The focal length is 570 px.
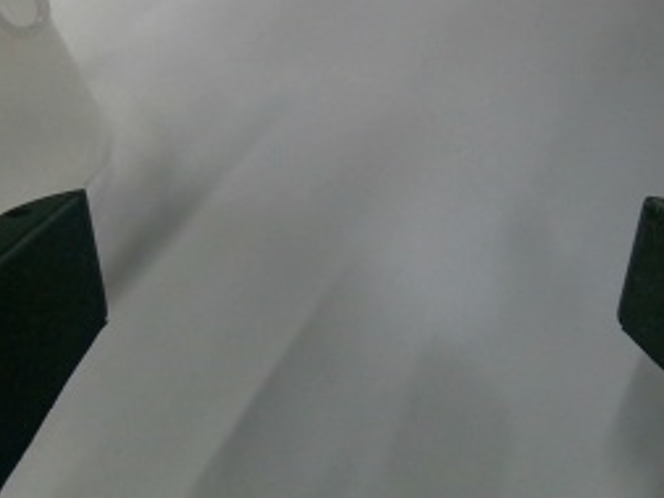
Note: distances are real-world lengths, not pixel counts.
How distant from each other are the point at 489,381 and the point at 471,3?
12.9cm

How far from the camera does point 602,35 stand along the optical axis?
0.175 m

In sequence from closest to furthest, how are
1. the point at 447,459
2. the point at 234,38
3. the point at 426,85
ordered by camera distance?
the point at 447,459 < the point at 426,85 < the point at 234,38

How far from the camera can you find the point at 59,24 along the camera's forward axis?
0.221 m

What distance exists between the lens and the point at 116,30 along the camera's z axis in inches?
8.39

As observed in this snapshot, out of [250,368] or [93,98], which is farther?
[93,98]

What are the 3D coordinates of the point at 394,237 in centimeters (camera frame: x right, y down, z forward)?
(1.7, -0.3, 15.2)

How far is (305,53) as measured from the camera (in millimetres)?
191

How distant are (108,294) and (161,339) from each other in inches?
0.88

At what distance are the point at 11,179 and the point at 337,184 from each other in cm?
9.3

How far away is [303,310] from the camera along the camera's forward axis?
0.146 meters

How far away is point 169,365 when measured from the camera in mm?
144

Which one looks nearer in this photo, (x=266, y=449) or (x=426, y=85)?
(x=266, y=449)

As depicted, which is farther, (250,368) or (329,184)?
(329,184)

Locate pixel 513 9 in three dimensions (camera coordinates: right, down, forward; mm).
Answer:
(60, -80, 186)

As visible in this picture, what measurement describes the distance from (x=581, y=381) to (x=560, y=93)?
86 millimetres

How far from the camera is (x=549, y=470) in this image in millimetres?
120

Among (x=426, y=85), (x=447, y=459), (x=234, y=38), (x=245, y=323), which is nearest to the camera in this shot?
(x=447, y=459)

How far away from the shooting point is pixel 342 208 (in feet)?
0.522

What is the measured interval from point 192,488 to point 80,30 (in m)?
0.177

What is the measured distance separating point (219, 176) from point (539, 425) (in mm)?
110

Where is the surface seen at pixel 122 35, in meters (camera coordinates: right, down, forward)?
(-0.079, -0.081, 0.211)

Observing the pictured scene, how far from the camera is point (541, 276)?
0.141 m
